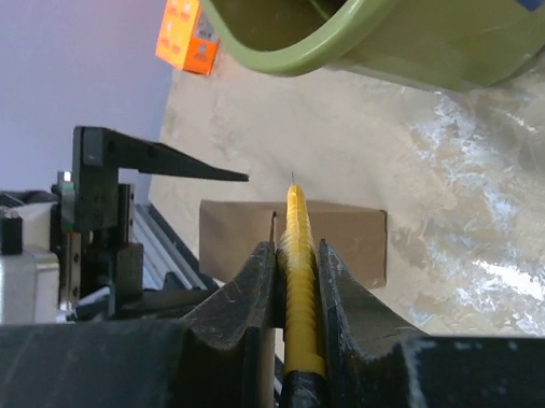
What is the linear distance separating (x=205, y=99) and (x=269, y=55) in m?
0.436

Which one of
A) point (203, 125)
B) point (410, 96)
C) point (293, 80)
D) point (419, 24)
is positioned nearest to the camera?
point (419, 24)

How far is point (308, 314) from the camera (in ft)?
0.341

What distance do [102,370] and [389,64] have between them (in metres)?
0.193

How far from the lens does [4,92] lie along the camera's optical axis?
613 millimetres

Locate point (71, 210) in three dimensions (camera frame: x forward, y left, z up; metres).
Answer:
(0.242, 0.111, -0.004)

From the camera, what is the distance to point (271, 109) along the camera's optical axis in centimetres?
47.0

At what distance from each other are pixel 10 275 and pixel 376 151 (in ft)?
0.871

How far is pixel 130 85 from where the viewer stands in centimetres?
69.1

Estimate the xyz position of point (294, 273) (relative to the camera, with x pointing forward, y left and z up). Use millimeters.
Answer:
(121, -6, -20)

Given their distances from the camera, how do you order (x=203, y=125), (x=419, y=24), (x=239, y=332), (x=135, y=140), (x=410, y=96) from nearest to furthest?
(x=239, y=332) → (x=419, y=24) → (x=135, y=140) → (x=410, y=96) → (x=203, y=125)

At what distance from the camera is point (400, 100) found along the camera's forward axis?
12.95 inches

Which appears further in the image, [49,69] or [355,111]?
[49,69]

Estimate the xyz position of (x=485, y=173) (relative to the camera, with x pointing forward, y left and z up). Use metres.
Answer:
(0.271, -0.141, 0.020)

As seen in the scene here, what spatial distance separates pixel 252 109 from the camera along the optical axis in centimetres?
50.1

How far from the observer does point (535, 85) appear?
0.247 m

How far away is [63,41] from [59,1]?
0.052 metres

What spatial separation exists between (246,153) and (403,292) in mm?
263

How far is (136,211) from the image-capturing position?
75.7cm

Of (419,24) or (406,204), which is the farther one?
(406,204)

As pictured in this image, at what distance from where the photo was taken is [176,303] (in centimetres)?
30.5

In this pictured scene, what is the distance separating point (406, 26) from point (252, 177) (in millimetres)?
344

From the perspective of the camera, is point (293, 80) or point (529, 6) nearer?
point (529, 6)
